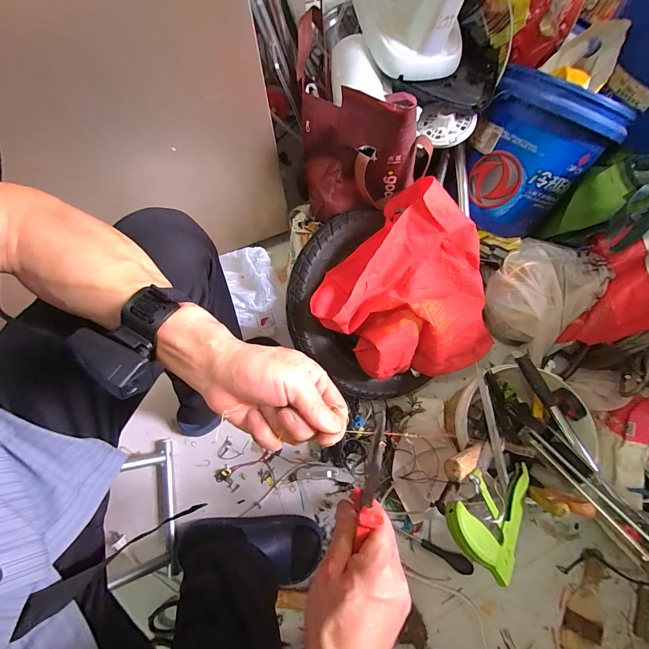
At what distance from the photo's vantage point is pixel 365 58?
552 millimetres

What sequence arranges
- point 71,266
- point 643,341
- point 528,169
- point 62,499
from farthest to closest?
point 528,169, point 643,341, point 62,499, point 71,266

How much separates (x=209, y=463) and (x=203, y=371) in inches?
20.56

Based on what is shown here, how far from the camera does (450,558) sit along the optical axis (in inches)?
24.08

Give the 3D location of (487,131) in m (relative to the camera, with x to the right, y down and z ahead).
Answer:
(0.329, -0.388, 0.633)

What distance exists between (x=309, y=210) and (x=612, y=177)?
1.919ft

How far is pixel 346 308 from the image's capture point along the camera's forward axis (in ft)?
1.660

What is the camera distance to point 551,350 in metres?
0.700

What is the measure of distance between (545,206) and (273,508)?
0.856 meters

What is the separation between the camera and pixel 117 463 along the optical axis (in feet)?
1.252

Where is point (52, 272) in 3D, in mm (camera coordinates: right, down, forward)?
(-230, -44, 266)

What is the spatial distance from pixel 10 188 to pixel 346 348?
50.5 cm

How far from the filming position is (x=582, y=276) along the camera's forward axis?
2.088ft

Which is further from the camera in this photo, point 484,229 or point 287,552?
point 484,229

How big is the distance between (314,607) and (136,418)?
0.637 meters

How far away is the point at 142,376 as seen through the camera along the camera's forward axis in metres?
0.259

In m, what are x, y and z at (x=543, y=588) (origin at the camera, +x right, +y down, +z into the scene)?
(0.416, 0.502, 0.596)

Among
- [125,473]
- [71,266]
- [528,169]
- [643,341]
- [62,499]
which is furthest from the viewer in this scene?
[125,473]

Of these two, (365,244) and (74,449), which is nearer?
(74,449)

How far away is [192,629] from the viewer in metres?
0.406

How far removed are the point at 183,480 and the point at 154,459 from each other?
78mm

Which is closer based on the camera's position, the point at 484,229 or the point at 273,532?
the point at 273,532

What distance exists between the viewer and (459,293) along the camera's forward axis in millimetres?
567
